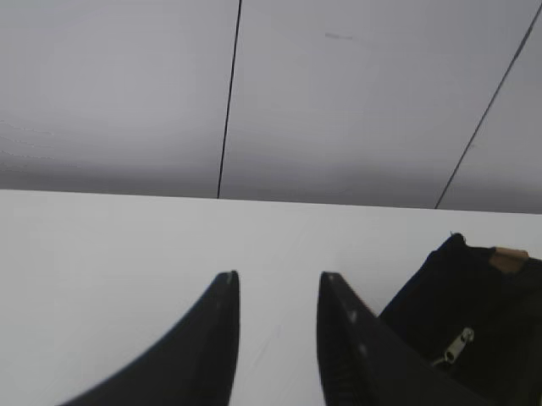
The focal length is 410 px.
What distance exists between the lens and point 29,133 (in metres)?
0.585

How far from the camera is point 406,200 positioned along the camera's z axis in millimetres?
750

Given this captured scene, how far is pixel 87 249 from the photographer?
494 mm

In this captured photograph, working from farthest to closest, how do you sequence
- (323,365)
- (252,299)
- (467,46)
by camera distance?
(467,46) > (252,299) > (323,365)

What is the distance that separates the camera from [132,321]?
0.426m

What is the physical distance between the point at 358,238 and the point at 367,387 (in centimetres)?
51.5

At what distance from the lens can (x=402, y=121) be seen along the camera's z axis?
648 millimetres

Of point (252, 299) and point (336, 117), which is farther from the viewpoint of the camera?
point (336, 117)

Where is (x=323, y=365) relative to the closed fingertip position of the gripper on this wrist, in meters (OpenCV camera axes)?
(0.011, 0.012, -0.013)

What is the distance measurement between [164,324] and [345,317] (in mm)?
375

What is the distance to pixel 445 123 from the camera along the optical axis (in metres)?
0.657

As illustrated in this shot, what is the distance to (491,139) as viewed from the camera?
0.681 metres

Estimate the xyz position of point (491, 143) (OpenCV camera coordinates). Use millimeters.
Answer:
(357, -78, 685)

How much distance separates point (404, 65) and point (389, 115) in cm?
7.8

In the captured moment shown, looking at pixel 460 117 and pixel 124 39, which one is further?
pixel 460 117

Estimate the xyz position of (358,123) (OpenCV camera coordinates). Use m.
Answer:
(0.132, -0.105, 0.644)

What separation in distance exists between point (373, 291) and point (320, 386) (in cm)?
14.5

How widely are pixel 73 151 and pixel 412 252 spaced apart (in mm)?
502

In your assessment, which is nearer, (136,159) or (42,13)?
(42,13)

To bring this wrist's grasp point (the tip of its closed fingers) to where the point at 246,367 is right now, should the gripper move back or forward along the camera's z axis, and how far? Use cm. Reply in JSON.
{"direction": "forward", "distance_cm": 28.3}

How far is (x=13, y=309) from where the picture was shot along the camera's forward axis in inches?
16.63

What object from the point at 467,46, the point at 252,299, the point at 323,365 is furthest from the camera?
the point at 467,46

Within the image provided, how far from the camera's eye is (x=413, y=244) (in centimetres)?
58.0

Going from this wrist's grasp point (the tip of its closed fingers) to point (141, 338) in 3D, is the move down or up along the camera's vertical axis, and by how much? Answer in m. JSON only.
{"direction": "down", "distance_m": 0.113}

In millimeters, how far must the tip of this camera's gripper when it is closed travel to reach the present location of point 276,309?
354

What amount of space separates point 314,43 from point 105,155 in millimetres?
342

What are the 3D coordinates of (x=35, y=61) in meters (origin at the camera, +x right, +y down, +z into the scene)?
(-0.300, -0.164, 0.528)
